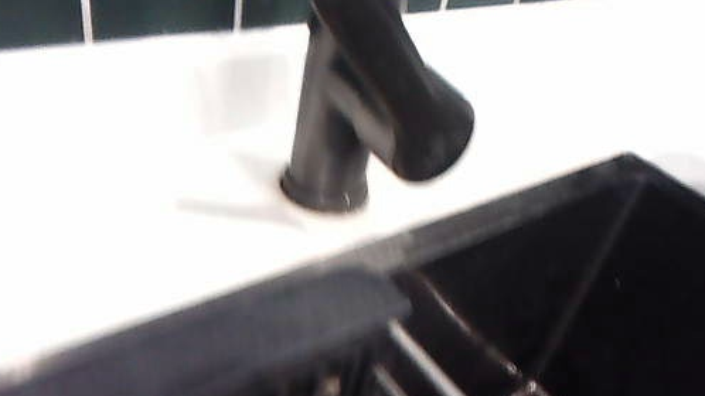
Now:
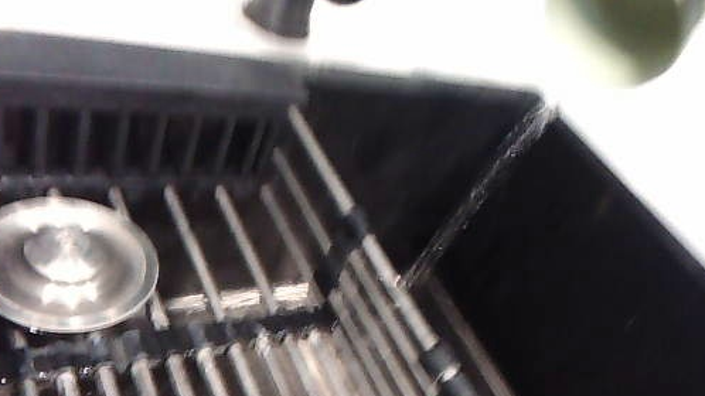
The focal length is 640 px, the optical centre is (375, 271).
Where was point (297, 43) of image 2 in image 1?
[358, 214]
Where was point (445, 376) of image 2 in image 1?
out of view
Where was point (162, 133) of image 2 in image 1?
out of view
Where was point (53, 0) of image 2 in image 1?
[49, 282]
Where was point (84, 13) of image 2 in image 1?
[94, 286]
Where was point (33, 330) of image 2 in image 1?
out of view
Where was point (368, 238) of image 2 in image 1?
out of view
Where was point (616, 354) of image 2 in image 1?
out of view
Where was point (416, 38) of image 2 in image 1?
[478, 141]
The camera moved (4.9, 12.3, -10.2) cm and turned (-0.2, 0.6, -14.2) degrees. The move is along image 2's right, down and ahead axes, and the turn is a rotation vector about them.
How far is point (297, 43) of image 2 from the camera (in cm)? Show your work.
Same point in image 1: (358, 214)
Lens distortion: small
Without the rotation = (358, 214) rotated by (0.2, -0.6, 14.2) degrees = (366, 209)
Shift in y = 209 - 43 = 166 px
Pixels from centre = 209 - 271 = -62 px
Depth = (focal length × move down - pixels from centre × move ahead) / shift = (640 × 12.3 - (-62) × (-10.2)) / 166 = (7872 - 632.4) / 166 = 7239.6 / 166 = 43.6 cm
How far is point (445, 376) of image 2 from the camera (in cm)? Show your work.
Same point in image 1: out of view, so can't triangulate
Depth ≈ 29.5 cm
